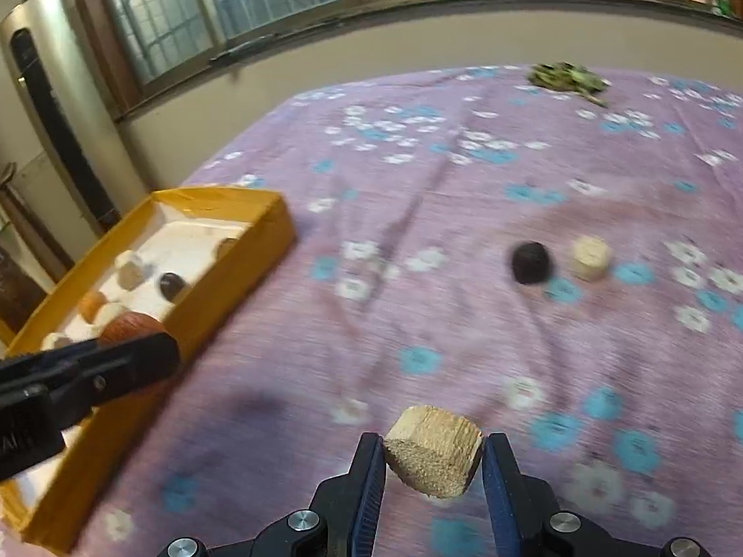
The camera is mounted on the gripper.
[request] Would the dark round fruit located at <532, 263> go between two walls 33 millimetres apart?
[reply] yes
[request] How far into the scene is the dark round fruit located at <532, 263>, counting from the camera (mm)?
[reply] about 214 millimetres
